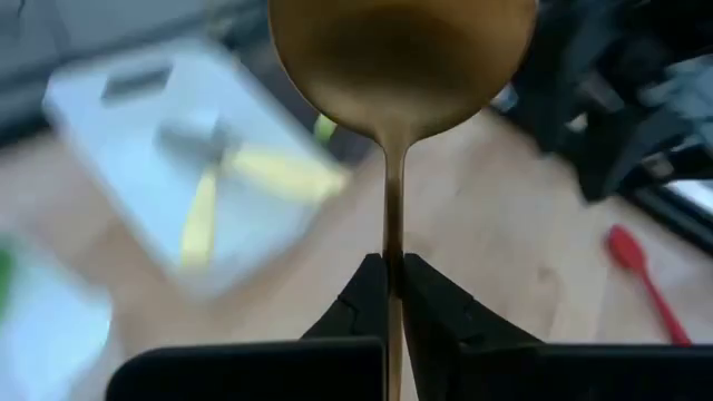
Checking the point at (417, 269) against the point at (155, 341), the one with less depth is the point at (417, 269).
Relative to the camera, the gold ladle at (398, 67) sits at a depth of 0.102 meters.
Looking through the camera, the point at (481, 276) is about 0.372 meters away.
